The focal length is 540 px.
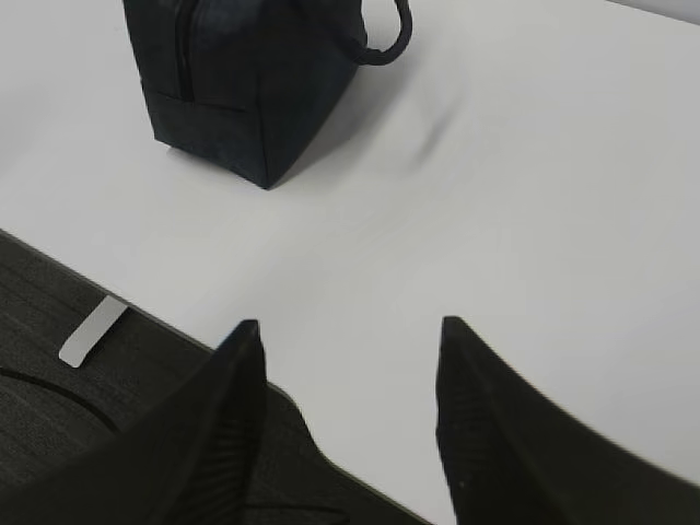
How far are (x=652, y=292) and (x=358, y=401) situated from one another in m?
0.25

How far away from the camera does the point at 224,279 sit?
0.45 meters

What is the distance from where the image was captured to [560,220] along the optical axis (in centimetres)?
47.1

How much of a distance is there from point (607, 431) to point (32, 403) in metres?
1.09

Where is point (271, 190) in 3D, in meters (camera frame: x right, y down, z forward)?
(-0.074, -0.048, 0.494)

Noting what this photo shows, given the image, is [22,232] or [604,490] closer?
[604,490]

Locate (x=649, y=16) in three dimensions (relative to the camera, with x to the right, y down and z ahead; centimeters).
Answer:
(34.0, -25.9, 62.0)

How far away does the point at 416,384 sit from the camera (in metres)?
0.40

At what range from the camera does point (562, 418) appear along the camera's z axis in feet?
0.26

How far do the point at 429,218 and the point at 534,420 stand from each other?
402mm

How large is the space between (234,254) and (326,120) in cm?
17.2

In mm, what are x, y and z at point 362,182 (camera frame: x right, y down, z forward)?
(9, -56, 498)

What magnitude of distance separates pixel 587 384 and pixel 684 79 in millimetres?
367

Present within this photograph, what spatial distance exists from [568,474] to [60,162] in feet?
1.82

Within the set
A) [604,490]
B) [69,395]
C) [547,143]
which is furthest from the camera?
[69,395]

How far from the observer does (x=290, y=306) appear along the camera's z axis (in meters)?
0.43

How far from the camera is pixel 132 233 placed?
1.544 ft

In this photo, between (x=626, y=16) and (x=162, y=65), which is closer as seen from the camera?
(x=162, y=65)

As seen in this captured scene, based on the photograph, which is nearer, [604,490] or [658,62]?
[604,490]

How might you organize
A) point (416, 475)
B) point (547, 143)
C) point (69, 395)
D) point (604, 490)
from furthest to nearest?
1. point (69, 395)
2. point (547, 143)
3. point (416, 475)
4. point (604, 490)

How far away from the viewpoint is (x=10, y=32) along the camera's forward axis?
62.1cm

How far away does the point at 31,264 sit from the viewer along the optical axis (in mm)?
1248

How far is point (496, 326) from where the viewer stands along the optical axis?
1.372ft
